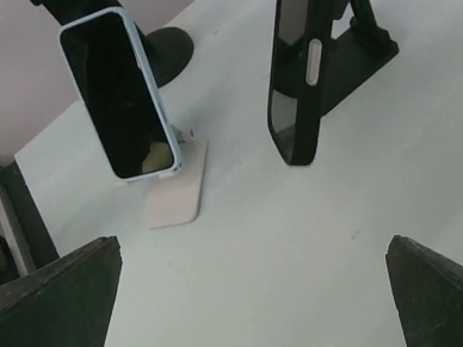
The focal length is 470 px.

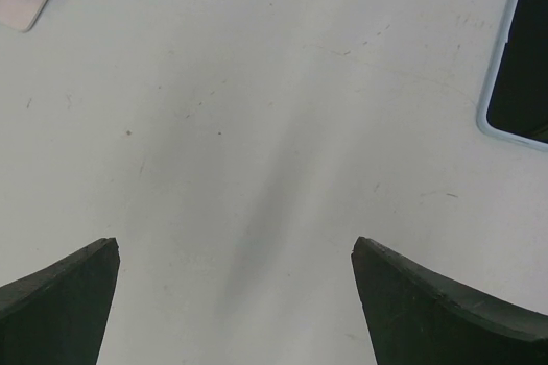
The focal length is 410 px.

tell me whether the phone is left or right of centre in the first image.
left

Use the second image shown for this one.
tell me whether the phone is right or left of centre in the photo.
right

